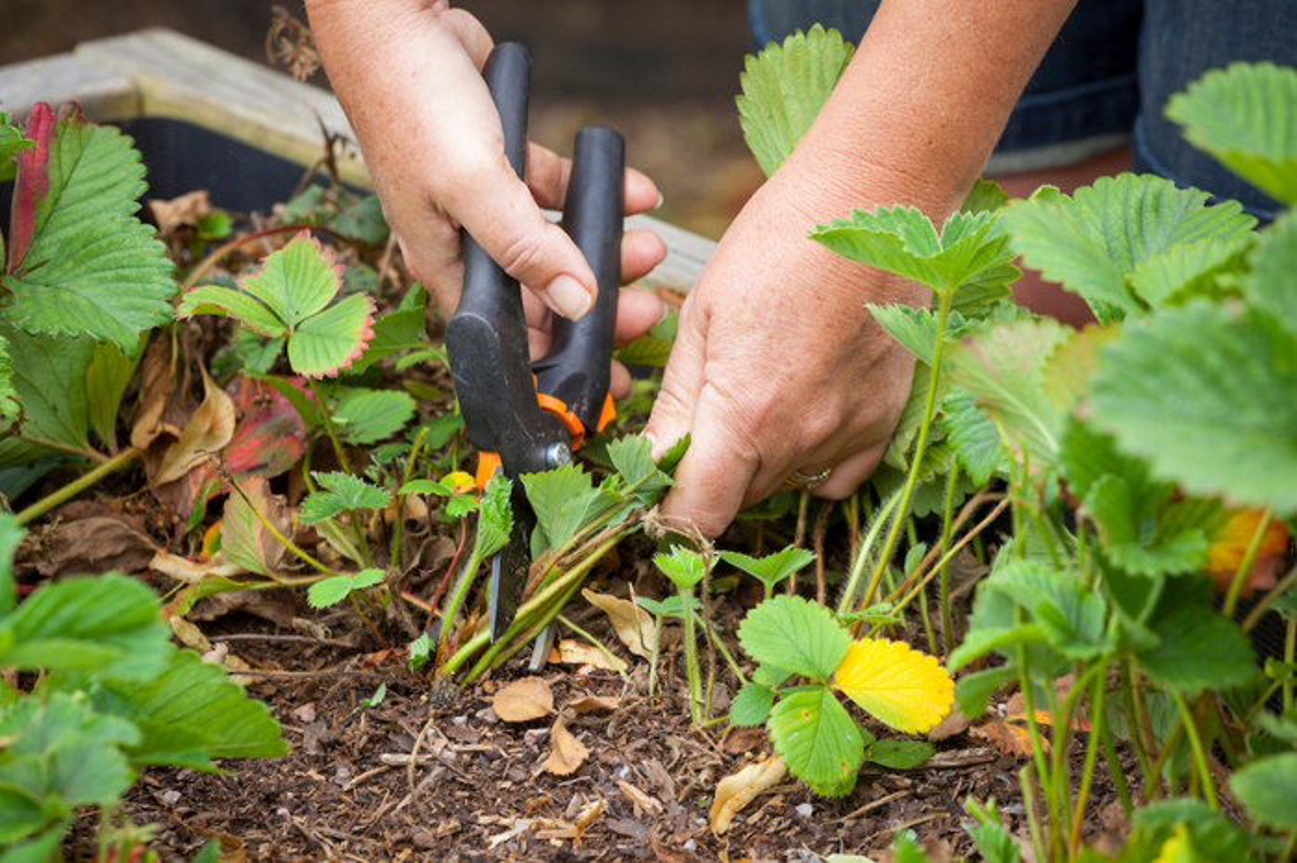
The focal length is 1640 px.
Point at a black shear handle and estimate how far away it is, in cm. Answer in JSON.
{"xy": [499, 313], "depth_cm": 57.3}
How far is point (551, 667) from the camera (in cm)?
59.4
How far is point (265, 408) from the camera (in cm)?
65.4
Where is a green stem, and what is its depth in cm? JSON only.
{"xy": [918, 452], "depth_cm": 53.0}
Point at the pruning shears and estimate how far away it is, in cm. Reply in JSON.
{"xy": [495, 332], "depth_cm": 55.9}
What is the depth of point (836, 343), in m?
0.576
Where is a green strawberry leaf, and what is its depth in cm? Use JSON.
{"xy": [1116, 236], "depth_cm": 47.5}
